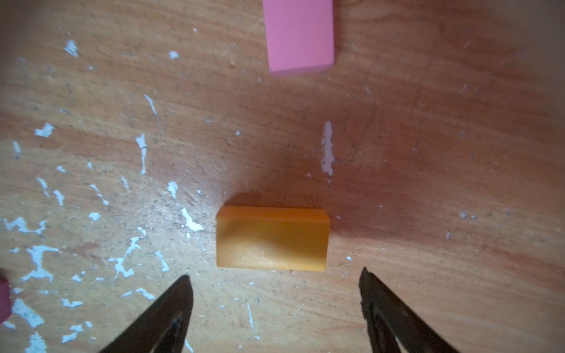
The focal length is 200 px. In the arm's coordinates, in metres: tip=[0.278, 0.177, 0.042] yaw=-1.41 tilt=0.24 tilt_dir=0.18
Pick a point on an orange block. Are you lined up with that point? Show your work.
Orange block: pixel (272, 238)
Spot straight below the gripper: (278, 265)
Offset right in the image ≈ -0.004 m
Offset up in the image ≈ 0.016 m
Image right, in the arm's axes = (cos(yaw), sin(yaw)) = (cos(-1.41), sin(-1.41)) = (0.160, -0.987)
Image up, in the arm's axes = (-sin(yaw), cos(yaw)) = (0.987, 0.160)
Move = offset right × image right + offset up × image up = -0.004 × (0.160, -0.987) + 0.016 × (0.987, 0.160) = (0.015, 0.007) m
Goal = tip + move = (0.278, 0.177) + (0.015, 0.007) = (0.293, 0.184) m
Distance to move = √(0.015² + 0.007²) = 0.017 m
Lined up (within 0.02 m)? 0.017 < 0.02, so yes
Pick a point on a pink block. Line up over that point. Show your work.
Pink block: pixel (299, 33)
Spot straight below the gripper: (278, 265)
Offset right in the image ≈ 0.008 m
Offset up in the image ≈ 0.107 m
Image right, in the arm's axes = (cos(yaw), sin(yaw)) = (cos(-1.41), sin(-1.41)) = (0.160, -0.987)
Image up, in the arm's axes = (-sin(yaw), cos(yaw)) = (0.987, 0.160)
Move = offset right × image right + offset up × image up = 0.008 × (0.160, -0.987) + 0.107 × (0.987, 0.160) = (0.107, 0.009) m
Goal = tip + move = (0.278, 0.177) + (0.107, 0.009) = (0.385, 0.186) m
Distance to move = √(0.107² + 0.009²) = 0.107 m
Lined up before the move (within 0.02 m)? 0.107 ≥ 0.02, so no
